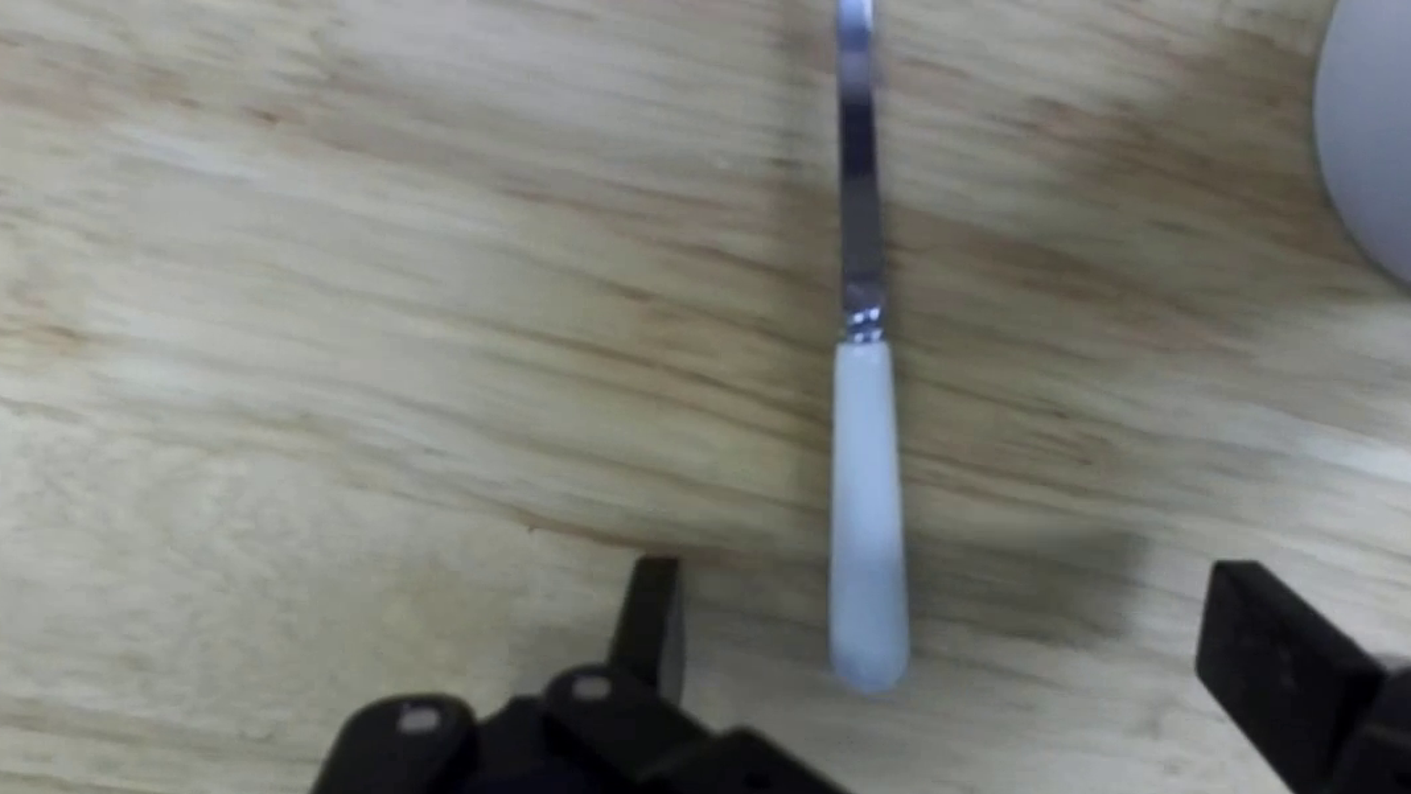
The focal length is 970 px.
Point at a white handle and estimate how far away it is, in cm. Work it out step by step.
Location: (864, 585)
Edges: (831, 517), (901, 517)
Span in the image = 901 - 831 = 70 px
Actual span ≈ 1.1 cm
Distance = focal length * actual span / span in the image = 970 * 1.1 / 70 = 15.2 cm
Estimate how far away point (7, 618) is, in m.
0.158
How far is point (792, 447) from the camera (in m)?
0.158
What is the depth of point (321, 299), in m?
0.144
